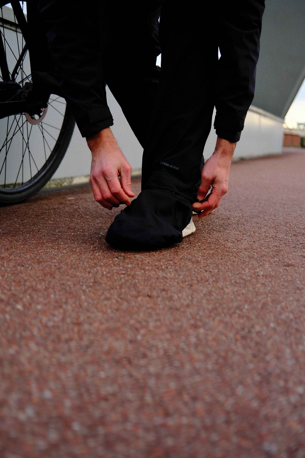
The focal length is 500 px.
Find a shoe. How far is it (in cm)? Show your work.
Position in the image: (151, 222)
Edge pixels: (105, 238), (191, 208)
Size in the image = √((191 − 105)² + (238 − 208)²) = 91 px
True size ≈ 17.0 cm
Distance from the camera = focal length × true size ÷ size in the image = 500 × 17.0 ÷ 91 = 93.4 cm
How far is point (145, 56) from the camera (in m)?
1.111
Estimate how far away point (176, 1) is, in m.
1.003
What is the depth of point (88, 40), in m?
0.957
